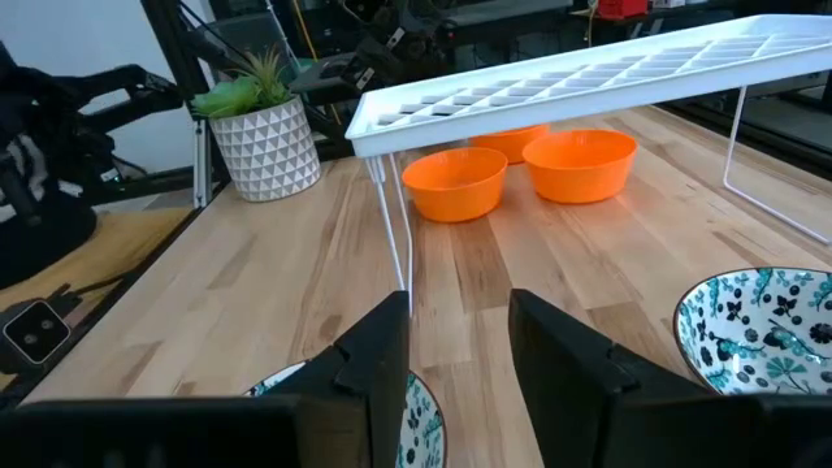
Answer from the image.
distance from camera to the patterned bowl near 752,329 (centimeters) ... 23.4
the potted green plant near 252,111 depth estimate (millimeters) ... 591
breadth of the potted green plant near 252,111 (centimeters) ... 12.9
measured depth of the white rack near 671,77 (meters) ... 0.244
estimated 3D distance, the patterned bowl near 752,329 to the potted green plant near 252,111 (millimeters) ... 601
